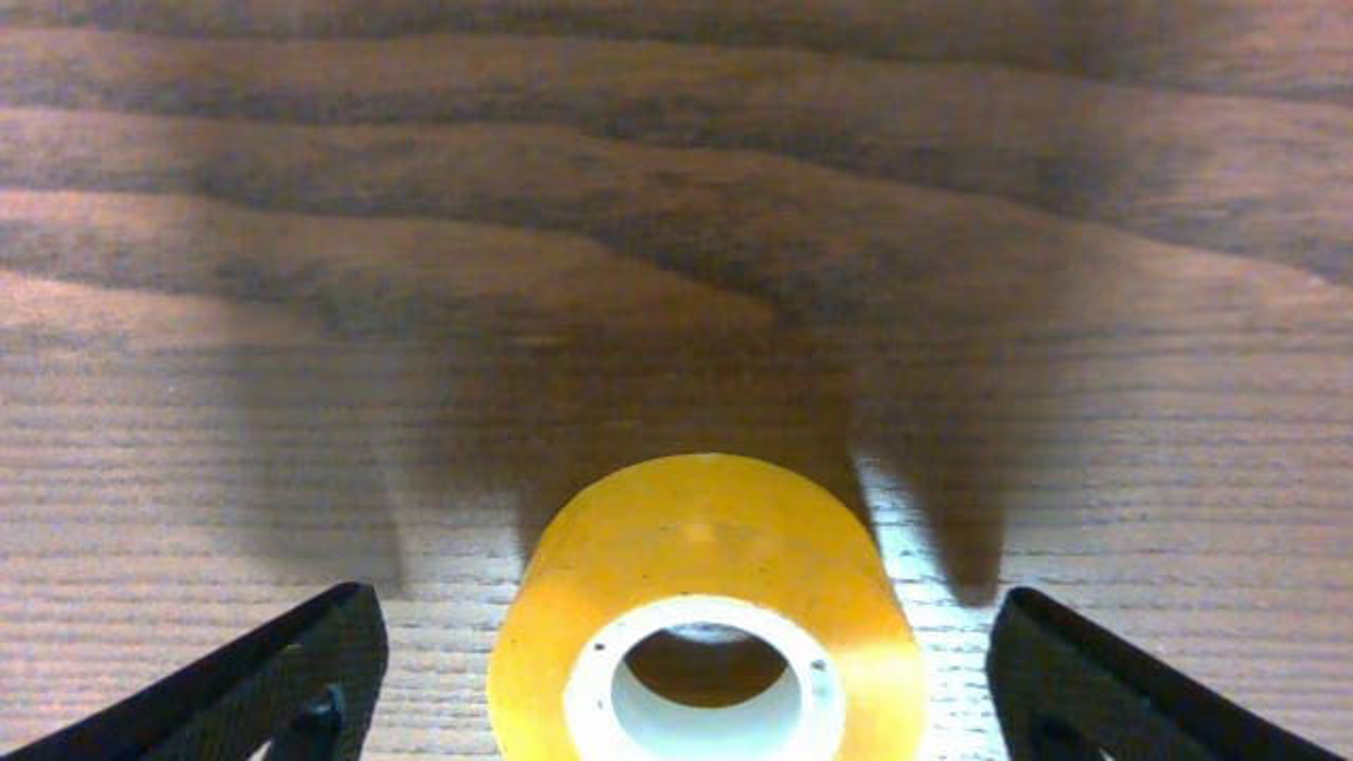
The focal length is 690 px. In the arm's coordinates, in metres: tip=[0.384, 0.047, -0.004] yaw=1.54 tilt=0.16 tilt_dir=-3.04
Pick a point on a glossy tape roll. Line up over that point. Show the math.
Glossy tape roll: at (702, 540)
Going straight down, the gripper lands at: (675, 591)
Gap right in the picture ≈ 0.004 m
Gap up in the picture ≈ 0.019 m
Picture right, in the arm's axes = (cos(yaw), sin(yaw)) = (cos(1.54), sin(1.54)) = (0.031, 1.000)
Picture up, in the arm's axes = (-sin(yaw), cos(yaw)) = (-1.000, 0.031)
Move = gap right · picture right + gap up · picture up = 0.004 · (0.031, 1.000) + 0.019 · (-1.000, 0.031) = (-0.019, 0.005) m
Target = tip + move = (0.384, 0.047) + (-0.019, 0.005) = (0.365, 0.052) m
Distance to move = √((-0.019)² + 0.005²) = 0.01965 m
Lined up before moving (within 0.02 m)? 0.01965 < 0.02, so yes
